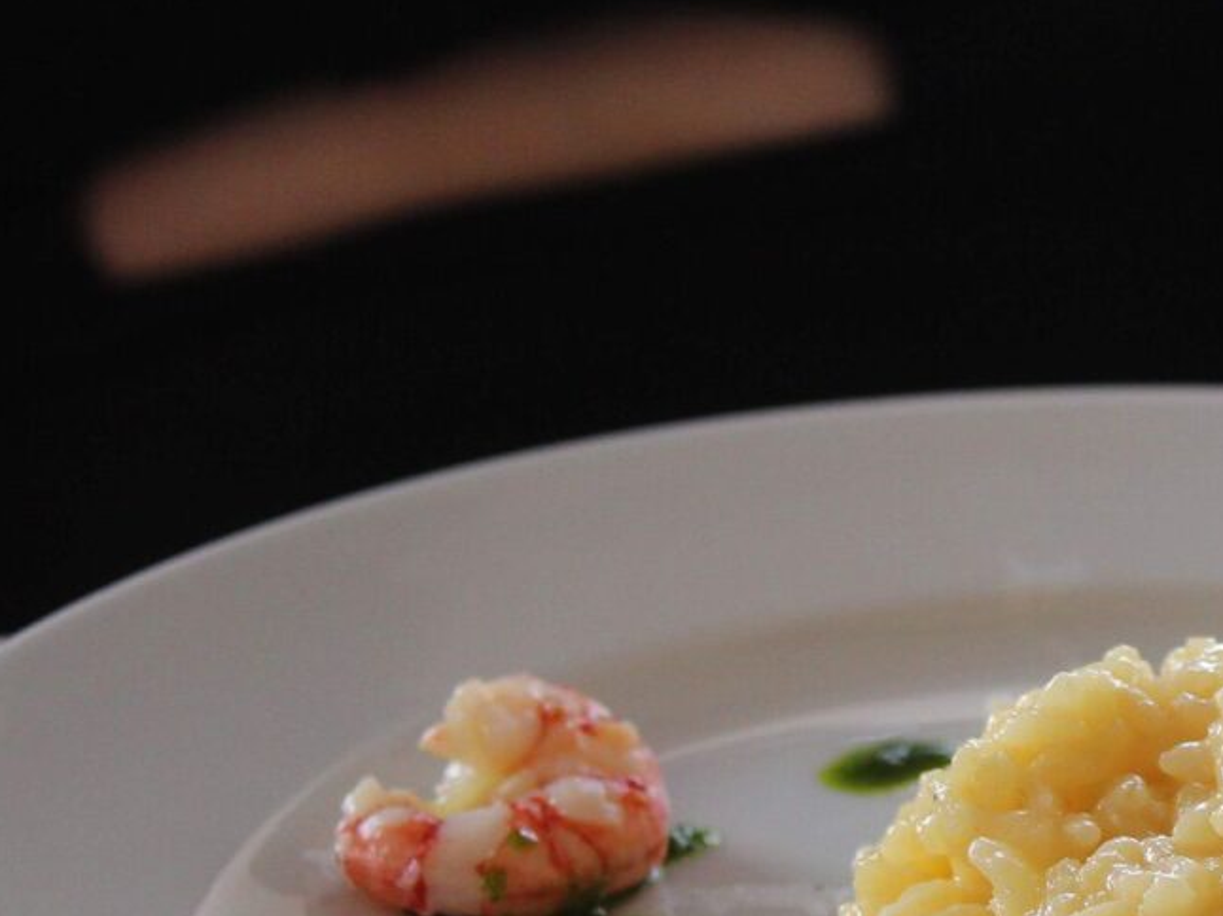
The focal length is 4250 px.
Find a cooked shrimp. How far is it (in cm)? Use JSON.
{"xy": [512, 809], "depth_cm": 45.2}
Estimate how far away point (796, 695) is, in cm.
50.8
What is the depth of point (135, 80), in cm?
61.1
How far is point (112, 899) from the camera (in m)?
0.44
